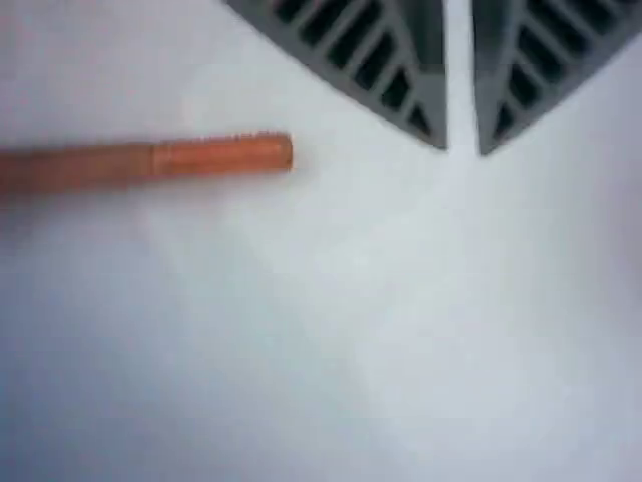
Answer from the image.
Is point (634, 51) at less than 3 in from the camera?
No
